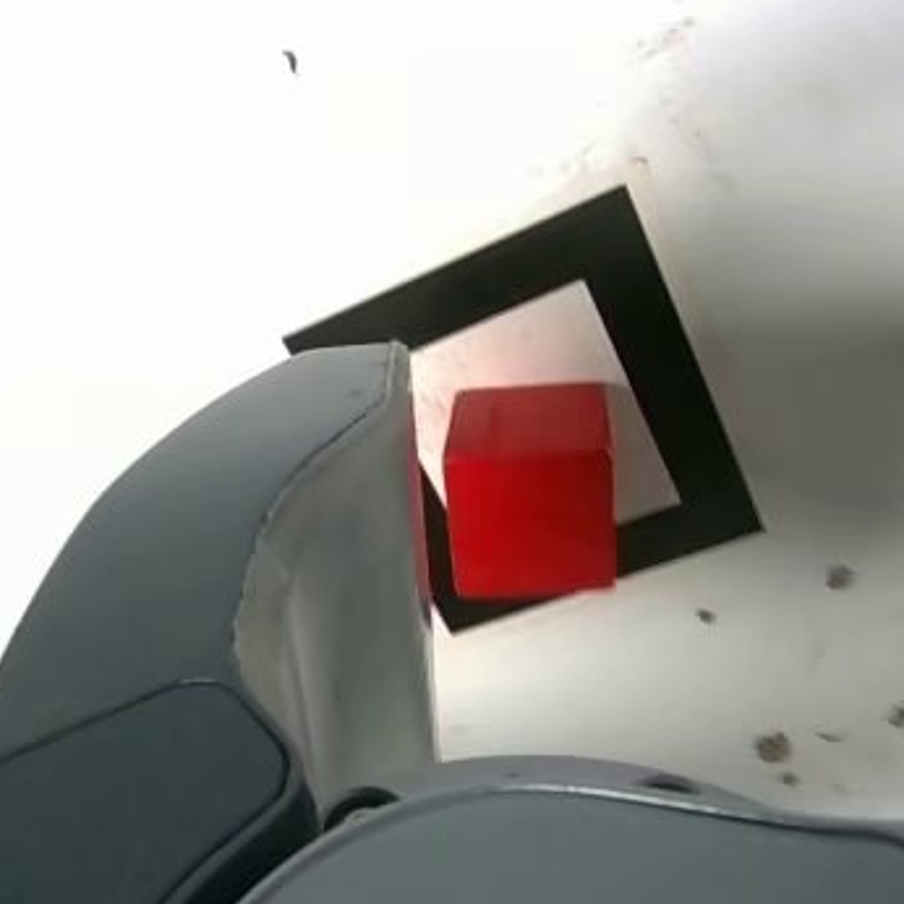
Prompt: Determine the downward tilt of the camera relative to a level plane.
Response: 62 degrees

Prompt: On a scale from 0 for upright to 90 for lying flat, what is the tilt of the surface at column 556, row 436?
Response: 4 degrees

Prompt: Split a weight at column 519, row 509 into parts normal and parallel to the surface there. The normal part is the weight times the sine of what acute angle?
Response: 89 degrees

